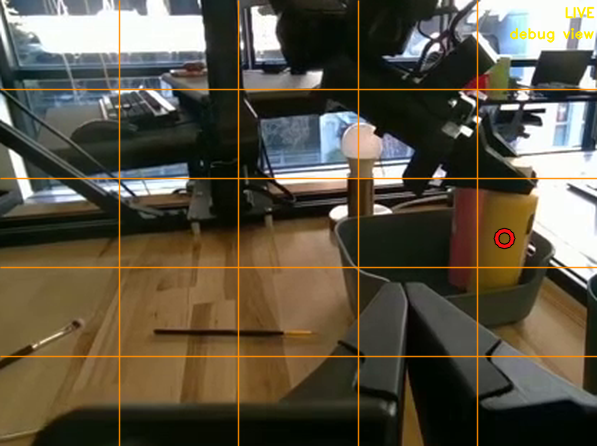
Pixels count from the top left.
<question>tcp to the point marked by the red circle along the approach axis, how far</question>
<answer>I'd say 0.301 m.</answer>
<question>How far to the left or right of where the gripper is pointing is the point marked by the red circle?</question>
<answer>0.116 m right.</answer>
